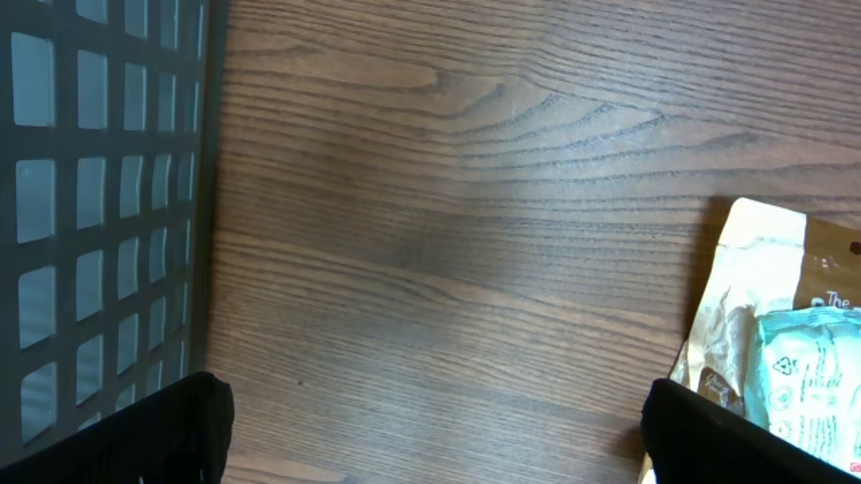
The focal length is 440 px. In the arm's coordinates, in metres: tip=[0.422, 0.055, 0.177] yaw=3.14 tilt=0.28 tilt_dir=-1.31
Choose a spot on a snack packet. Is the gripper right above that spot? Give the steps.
Snack packet: at (787, 260)
Going straight down, the gripper lands at: (453, 243)
Error right in the image ≈ 0.188 m
Error up in the image ≈ -0.002 m
Image right, in the arm's axes = (cos(yaw), sin(yaw)) = (cos(3.14), sin(3.14)) = (-1.000, 0.002)
Image up, in the arm's axes = (-sin(yaw), cos(yaw)) = (-0.002, -1.000)
Move = error right × image right + error up × image up = 0.188 × (-1.000, 0.002) + (-0.002) × (-0.002, -1.000) = (-0.188, 0.002) m
Target = tip + move = (0.422, 0.055) + (-0.188, 0.002) = (0.234, 0.057) m
Distance to move = √((-0.188)² + 0.002²) = 0.188 m
Lined up (within 0.02 m)? 0.188 ≥ 0.02, so no
